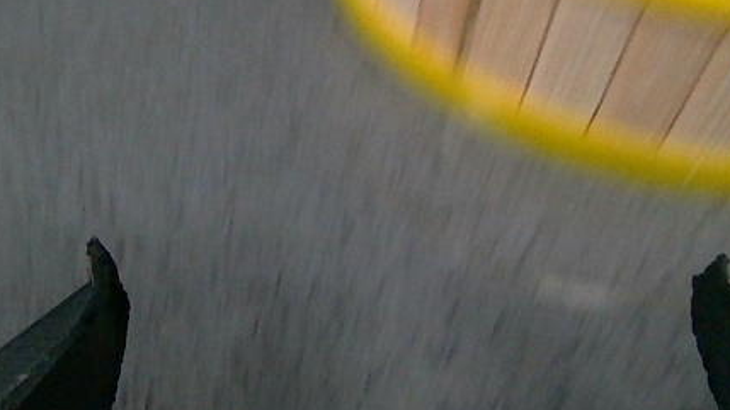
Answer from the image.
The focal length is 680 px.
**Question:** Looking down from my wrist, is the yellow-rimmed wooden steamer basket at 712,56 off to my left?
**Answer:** No

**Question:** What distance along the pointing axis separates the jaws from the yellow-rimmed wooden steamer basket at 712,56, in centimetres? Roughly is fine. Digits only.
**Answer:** 6

